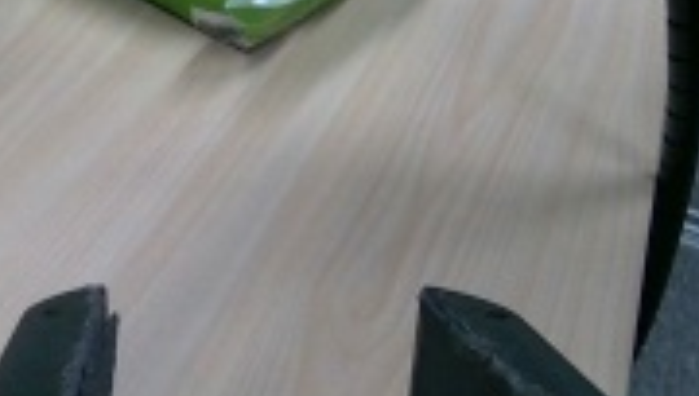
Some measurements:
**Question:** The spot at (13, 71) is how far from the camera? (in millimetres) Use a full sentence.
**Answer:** The camera sees the spot at (13, 71) at a depth of 276 millimetres.

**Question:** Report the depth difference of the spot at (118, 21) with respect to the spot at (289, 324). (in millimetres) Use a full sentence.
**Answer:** Subtracting the depth of the spot at (289, 324) from that of the spot at (118, 21) gives 91 millimetres.

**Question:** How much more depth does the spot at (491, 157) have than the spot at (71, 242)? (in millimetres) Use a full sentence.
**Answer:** The range offset of the spot at (491, 157) beyond the spot at (71, 242) is 72 millimetres.

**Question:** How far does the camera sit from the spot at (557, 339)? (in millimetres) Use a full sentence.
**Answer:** In camera coordinates, the spot at (557, 339) has a depth of 239 millimetres.

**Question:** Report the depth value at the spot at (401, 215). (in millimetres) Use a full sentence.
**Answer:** From the lens, the spot at (401, 215) is about 264 millimetres away.

